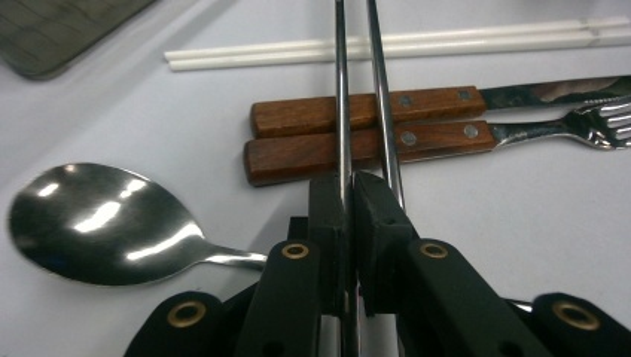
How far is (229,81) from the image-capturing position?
5.65 inches

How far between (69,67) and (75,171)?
6.8 centimetres

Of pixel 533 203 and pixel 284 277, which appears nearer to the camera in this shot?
pixel 284 277

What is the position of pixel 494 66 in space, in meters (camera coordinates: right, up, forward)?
(0.092, 0.058, 0.164)

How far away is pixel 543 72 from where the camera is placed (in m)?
0.164

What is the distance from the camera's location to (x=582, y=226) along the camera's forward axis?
127 mm

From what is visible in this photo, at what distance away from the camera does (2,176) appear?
0.376 ft

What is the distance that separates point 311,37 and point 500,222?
4.68 inches

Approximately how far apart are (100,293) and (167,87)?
0.085 metres

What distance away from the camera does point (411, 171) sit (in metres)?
0.130

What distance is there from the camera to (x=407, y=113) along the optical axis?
129 millimetres

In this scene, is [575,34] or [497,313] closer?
[497,313]

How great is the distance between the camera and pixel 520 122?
0.139m

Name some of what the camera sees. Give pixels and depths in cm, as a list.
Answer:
- spoon (97,223): 9.4 cm
- metal chopstick (341,89): 12.8 cm

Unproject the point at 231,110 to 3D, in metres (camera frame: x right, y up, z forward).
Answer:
(-0.035, 0.029, 0.136)

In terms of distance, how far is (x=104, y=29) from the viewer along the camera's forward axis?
0.464ft

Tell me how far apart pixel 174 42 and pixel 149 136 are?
0.053 m

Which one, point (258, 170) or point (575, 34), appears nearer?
point (258, 170)
